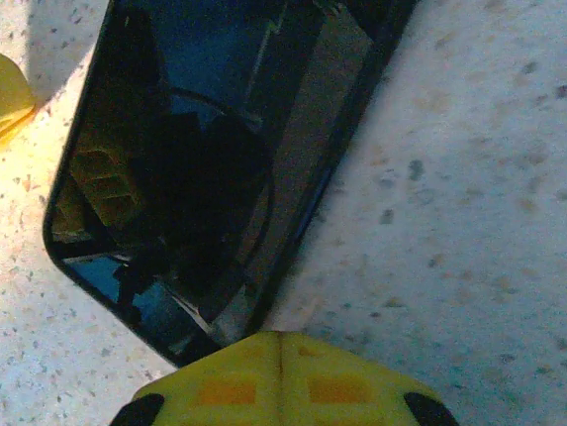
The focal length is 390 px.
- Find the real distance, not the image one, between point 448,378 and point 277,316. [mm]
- 40 mm
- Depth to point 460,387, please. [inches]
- 3.2 in
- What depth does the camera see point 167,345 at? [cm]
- 10.6 cm
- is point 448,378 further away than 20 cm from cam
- No
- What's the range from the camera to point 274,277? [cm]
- 9.5 cm
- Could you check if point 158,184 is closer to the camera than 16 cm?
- Yes
